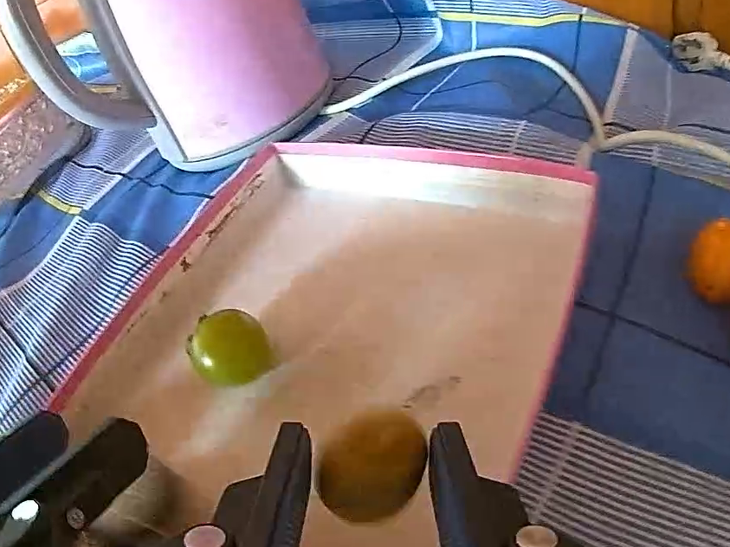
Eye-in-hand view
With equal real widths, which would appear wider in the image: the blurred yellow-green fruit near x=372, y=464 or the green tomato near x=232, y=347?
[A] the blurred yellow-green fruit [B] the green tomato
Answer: A
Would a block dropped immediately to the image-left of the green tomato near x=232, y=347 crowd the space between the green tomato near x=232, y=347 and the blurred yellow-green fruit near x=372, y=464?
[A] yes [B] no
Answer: B
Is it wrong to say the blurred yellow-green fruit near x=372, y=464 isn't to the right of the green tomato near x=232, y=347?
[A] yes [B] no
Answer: A
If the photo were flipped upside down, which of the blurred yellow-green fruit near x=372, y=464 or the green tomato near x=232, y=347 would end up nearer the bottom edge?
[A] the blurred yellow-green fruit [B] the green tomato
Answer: B
